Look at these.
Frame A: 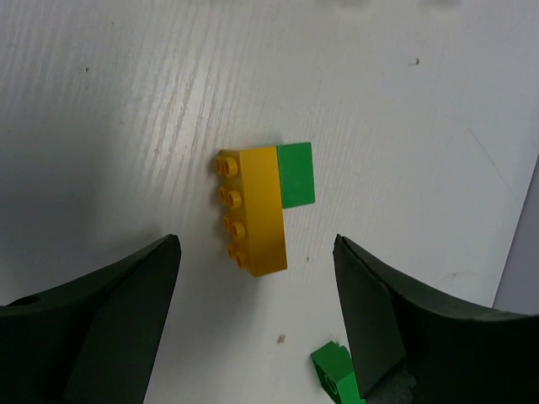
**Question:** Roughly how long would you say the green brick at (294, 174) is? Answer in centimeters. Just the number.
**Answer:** 3.1

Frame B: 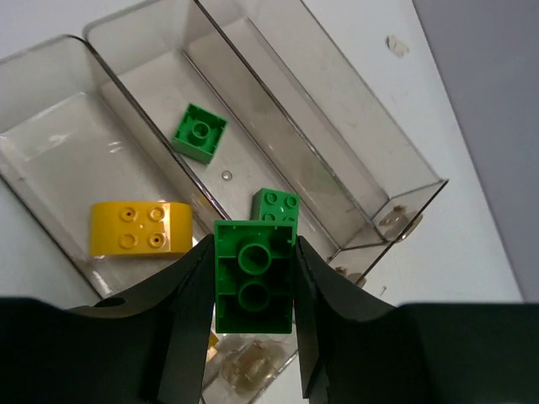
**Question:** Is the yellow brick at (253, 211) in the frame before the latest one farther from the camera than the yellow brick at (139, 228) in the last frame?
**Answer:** no

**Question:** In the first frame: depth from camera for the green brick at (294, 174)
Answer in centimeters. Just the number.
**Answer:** 16.3

